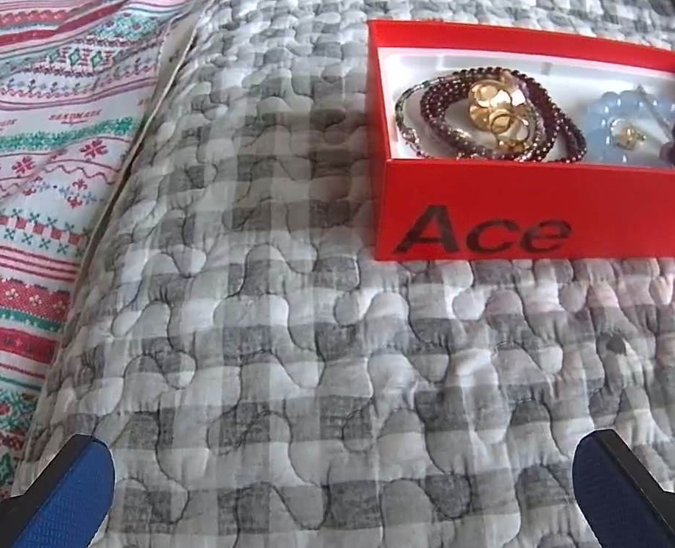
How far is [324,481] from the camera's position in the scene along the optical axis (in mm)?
172

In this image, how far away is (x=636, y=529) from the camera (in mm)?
81

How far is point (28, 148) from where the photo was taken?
32.3cm

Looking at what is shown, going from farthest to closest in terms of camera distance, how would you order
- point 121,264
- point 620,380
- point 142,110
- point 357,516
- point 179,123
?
point 142,110
point 179,123
point 121,264
point 620,380
point 357,516

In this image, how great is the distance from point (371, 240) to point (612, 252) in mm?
111

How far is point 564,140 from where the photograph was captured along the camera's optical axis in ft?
0.71

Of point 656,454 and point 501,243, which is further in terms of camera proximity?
point 501,243

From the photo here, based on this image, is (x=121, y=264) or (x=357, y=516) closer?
(x=357, y=516)

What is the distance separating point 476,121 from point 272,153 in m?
0.10

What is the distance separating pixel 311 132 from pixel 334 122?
14mm

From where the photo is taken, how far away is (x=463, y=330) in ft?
0.68

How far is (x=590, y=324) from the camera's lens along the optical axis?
20.9 centimetres

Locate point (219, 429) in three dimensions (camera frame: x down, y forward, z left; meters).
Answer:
(0.055, 0.184, 0.042)

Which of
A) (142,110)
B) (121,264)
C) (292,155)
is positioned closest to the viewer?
(121,264)

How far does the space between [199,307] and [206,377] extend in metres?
0.03

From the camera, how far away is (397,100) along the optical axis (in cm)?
22.0

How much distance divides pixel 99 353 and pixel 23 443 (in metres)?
0.08

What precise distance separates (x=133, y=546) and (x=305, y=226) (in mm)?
146

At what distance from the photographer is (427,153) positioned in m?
0.20

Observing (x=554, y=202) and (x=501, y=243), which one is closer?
(x=554, y=202)

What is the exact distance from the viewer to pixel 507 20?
0.34 meters

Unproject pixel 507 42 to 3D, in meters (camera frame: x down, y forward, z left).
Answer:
(-0.111, 0.236, -0.081)

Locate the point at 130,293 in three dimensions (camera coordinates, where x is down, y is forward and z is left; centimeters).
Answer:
(0.9, 22.3, 8.9)
